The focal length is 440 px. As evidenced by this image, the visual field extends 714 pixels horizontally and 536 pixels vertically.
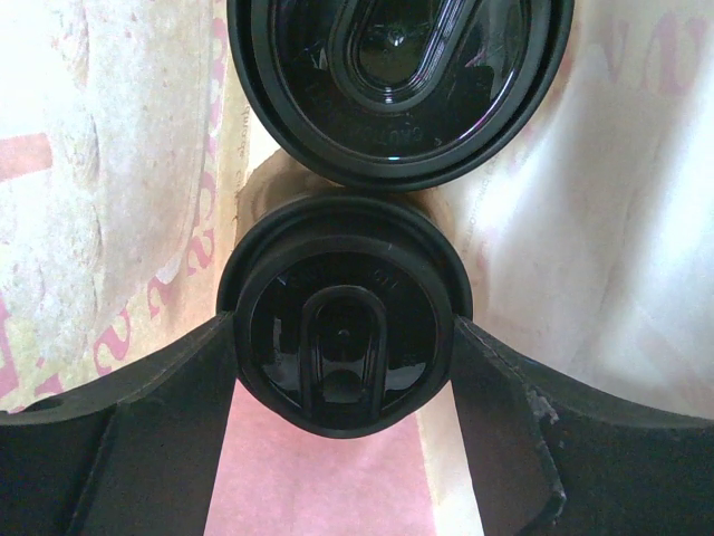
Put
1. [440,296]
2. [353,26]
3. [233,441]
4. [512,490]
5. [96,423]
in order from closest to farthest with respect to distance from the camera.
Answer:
[96,423], [512,490], [353,26], [440,296], [233,441]

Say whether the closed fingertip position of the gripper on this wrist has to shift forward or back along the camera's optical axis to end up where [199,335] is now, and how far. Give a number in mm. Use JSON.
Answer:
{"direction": "back", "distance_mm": 31}

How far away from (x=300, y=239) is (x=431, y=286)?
41mm

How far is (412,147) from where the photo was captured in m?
0.123

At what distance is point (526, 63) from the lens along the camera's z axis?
0.363 feet

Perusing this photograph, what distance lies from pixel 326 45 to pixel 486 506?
0.123 meters

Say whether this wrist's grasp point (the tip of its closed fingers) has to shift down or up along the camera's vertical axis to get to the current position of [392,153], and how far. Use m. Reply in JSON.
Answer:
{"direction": "up", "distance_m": 0.051}

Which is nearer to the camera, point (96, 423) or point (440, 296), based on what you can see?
point (96, 423)

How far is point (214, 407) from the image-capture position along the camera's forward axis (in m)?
0.117

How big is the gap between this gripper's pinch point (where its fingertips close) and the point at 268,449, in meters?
0.068

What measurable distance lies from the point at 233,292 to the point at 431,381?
0.229 feet

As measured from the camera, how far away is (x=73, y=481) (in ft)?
0.192

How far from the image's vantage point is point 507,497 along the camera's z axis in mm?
92

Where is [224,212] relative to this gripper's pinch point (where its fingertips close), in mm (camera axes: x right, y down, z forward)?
(-49, -42, 30)

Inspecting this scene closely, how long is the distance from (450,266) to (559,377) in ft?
0.178

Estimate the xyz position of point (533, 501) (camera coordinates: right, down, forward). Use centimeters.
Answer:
(3.4, 4.2, 8.0)

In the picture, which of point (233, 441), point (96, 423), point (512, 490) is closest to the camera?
point (96, 423)

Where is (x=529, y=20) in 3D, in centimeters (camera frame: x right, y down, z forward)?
(4.5, -6.2, 10.7)

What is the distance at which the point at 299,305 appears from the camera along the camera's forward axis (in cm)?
13.5

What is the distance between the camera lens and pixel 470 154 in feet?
0.410

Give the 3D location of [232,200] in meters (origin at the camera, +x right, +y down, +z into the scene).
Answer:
(-0.048, -0.030, 0.181)

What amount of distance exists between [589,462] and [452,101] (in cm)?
9.1

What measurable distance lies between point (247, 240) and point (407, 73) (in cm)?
6.8

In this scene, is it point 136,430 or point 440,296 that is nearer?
point 136,430

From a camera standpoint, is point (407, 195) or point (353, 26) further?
point (407, 195)

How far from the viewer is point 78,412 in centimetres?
6.5

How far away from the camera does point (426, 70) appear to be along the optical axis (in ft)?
0.369
